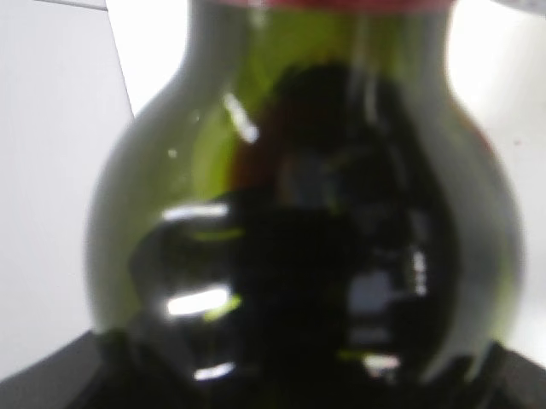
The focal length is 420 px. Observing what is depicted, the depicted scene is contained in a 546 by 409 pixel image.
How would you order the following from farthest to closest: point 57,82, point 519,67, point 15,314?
point 57,82 → point 15,314 → point 519,67

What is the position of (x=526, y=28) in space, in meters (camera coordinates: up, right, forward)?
(0.053, 0.081, 0.135)

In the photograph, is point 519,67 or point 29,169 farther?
point 29,169

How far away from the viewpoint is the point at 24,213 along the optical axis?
1.084 ft

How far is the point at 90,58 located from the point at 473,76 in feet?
1.189

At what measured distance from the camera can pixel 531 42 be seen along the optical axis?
13.5 cm

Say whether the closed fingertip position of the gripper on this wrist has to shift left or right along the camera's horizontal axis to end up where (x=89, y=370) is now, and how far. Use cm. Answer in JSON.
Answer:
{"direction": "left", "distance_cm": 3.3}

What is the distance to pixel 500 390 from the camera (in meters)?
0.066

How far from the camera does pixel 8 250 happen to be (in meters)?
0.316

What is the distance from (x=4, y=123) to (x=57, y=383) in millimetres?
338

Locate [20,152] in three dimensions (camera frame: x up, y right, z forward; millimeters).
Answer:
(32, -205, 339)

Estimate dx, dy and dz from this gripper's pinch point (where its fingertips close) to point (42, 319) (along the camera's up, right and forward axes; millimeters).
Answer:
(-65, -179, 200)

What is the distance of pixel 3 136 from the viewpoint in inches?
13.18

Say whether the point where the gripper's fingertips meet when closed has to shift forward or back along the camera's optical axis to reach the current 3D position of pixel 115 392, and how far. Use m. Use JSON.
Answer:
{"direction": "back", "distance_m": 0.048}

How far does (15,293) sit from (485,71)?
1.094 feet

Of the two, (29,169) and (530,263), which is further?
(29,169)

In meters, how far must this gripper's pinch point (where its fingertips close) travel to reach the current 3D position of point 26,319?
0.278

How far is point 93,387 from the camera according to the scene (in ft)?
0.216

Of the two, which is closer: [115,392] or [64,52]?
[115,392]

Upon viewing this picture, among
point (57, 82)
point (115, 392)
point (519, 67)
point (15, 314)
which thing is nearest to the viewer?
point (115, 392)

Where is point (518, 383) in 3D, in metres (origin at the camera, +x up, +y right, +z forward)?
(-0.031, 0.039, 0.068)

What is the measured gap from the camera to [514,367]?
0.240 ft

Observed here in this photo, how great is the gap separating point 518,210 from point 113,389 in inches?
5.33

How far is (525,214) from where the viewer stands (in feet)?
0.468

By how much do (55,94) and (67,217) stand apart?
11.2 cm

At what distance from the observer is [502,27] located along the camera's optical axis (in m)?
0.140

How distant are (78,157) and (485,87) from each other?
32.9 centimetres
